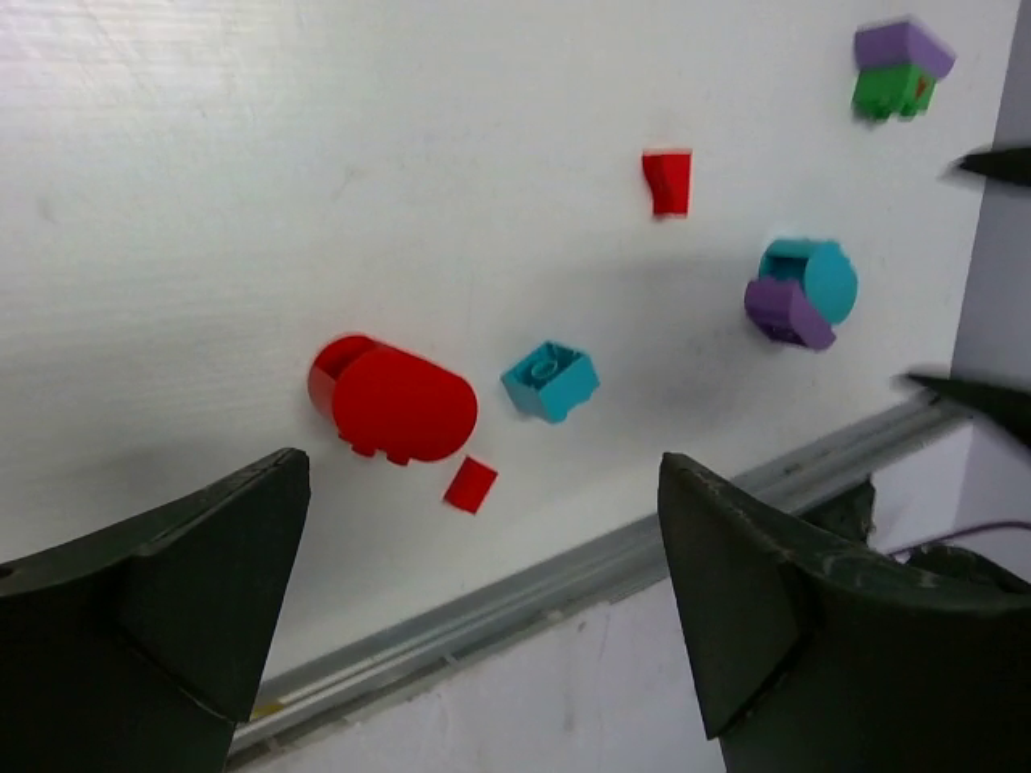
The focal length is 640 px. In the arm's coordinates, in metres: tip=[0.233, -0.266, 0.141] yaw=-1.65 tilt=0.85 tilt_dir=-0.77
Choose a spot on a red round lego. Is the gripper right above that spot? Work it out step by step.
Red round lego: pixel (395, 403)
Where the gripper would land: (319, 375)
Offset right in the image: about 0.025 m
Offset up in the image: about -0.012 m
Image right, in the arm's axes = (cos(yaw), sin(yaw)) = (cos(-1.65), sin(-1.65)) = (-0.079, -0.997)
Image up, in the arm's axes = (-sin(yaw), cos(yaw)) = (0.997, -0.079)
Move = offset right * image right + offset up * image up = 0.025 * (-0.079, -0.997) + (-0.012) * (0.997, -0.079) = (-0.014, -0.024) m
Goal = tip + move = (0.233, -0.266) + (-0.014, -0.024) = (0.219, -0.290) m
Length of the move = sqrt((-0.014)^2 + (-0.024)^2) = 0.028 m
Lined up (within 0.02 m)? 0.028 >= 0.02, so no
